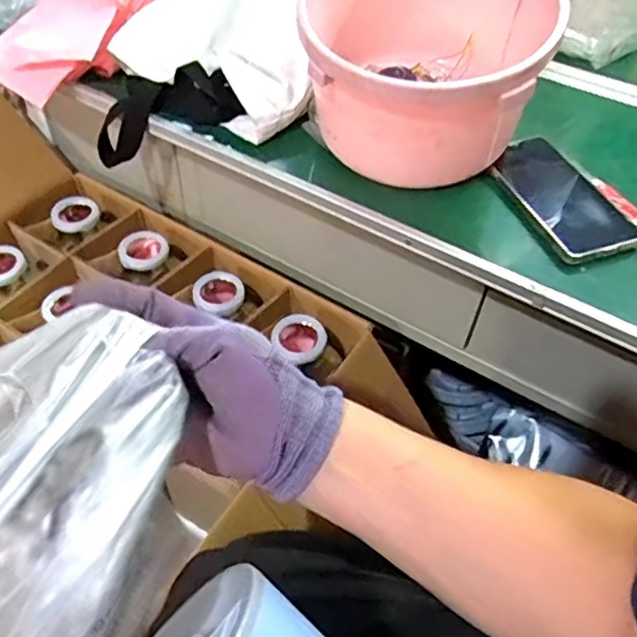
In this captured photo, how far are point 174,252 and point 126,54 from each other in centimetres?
23.3

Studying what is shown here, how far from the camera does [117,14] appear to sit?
0.692 meters

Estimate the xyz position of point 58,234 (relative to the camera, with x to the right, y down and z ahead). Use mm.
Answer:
(-330, -106, 773)

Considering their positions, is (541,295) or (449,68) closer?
(541,295)

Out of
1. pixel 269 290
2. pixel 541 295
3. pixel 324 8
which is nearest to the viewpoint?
pixel 541 295

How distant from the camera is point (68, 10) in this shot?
71.9 centimetres

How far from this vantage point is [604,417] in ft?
2.000

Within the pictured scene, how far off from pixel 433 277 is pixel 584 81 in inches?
13.61

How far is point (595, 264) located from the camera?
1.761 ft

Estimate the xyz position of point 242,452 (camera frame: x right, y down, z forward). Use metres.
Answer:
(-0.040, 0.071, 0.322)

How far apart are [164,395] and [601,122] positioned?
63.0 centimetres

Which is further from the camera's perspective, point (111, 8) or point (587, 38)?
point (587, 38)

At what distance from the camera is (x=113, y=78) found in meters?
0.716

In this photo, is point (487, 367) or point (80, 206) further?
point (80, 206)

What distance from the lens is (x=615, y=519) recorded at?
34.3 cm

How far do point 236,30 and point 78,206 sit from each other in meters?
0.300

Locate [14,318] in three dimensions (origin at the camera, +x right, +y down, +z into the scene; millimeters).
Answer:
(-336, 0, 674)

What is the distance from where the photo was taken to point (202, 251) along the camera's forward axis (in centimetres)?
75.8

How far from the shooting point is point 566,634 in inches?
12.94

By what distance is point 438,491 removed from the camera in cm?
33.5

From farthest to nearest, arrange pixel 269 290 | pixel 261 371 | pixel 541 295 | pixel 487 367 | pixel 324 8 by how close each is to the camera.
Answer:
pixel 269 290, pixel 487 367, pixel 324 8, pixel 541 295, pixel 261 371

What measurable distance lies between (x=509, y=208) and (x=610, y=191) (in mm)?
108

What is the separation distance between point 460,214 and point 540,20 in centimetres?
20.2
